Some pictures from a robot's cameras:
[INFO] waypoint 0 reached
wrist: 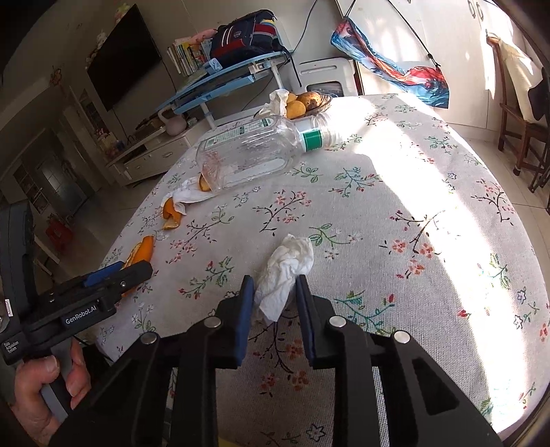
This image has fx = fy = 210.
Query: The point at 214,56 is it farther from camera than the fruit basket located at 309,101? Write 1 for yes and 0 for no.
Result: 1
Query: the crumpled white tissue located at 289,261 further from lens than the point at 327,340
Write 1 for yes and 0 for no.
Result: 1
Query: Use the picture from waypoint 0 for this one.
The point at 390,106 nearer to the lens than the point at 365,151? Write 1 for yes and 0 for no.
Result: 0
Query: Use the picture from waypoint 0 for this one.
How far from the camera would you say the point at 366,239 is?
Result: About 0.134 meters
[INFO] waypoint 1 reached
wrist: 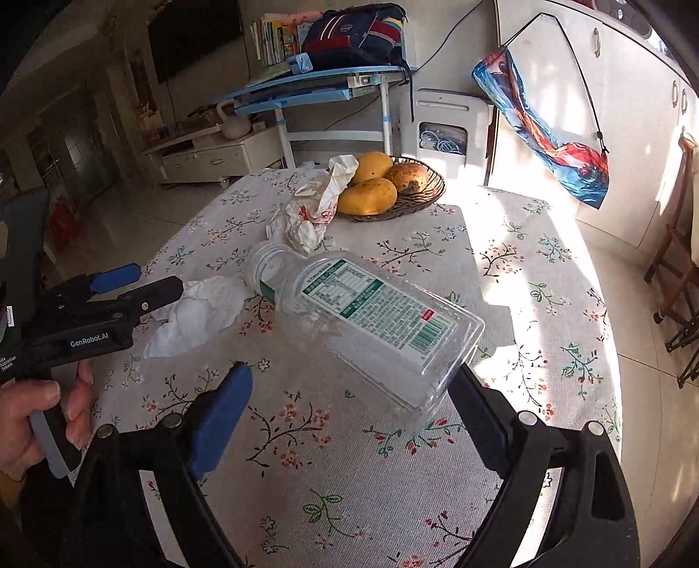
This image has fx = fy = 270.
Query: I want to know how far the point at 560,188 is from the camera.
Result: About 0.732 meters
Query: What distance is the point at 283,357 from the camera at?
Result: About 0.173 meters
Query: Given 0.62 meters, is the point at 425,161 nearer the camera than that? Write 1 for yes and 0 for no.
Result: 0
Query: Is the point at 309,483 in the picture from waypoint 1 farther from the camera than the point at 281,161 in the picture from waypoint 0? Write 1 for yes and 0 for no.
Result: 0
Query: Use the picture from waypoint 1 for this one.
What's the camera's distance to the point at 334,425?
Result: About 0.139 meters
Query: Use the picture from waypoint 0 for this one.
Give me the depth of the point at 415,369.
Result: About 0.049 meters
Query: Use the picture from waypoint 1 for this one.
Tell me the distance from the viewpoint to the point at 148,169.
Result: About 1.851 meters
